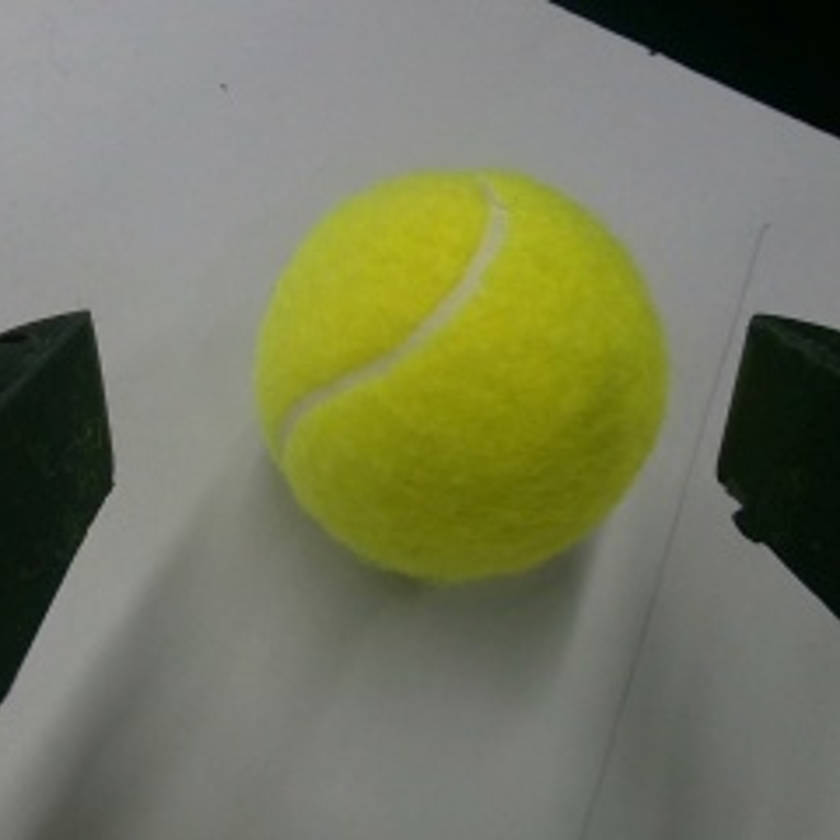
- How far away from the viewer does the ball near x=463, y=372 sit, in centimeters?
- 9.7 centimeters
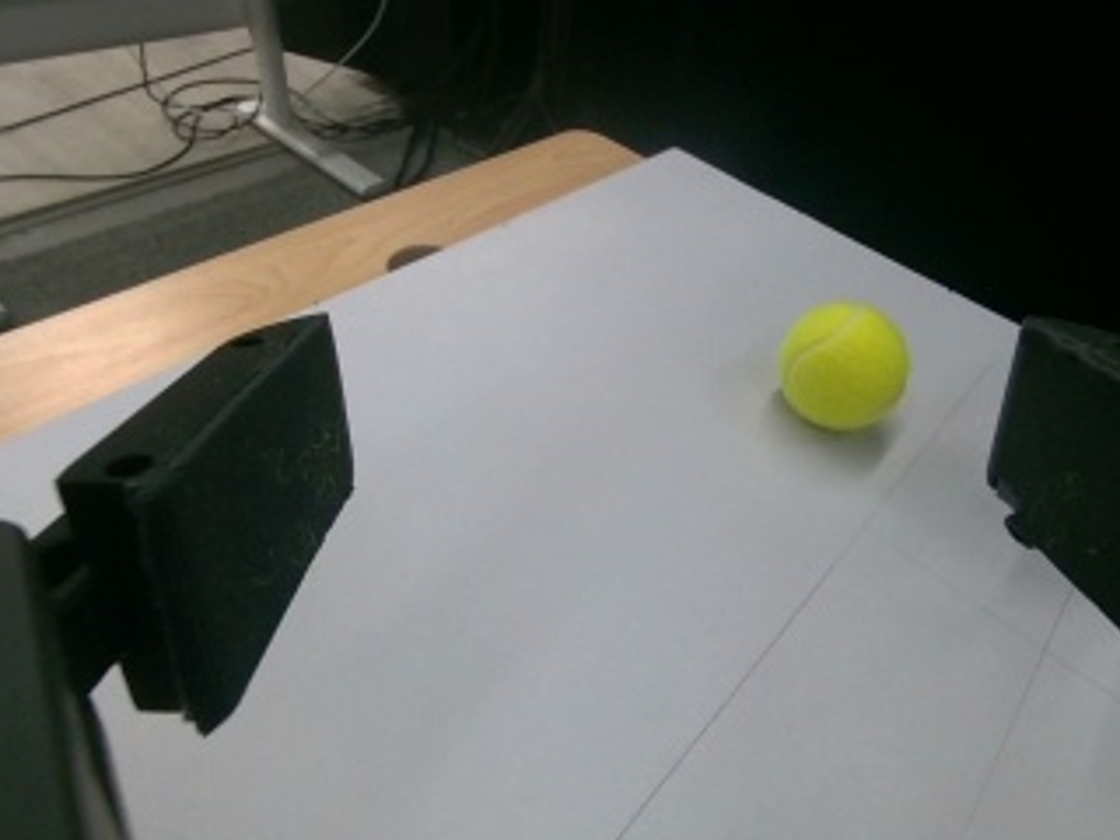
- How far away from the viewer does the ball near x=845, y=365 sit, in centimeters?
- 37.2 centimeters
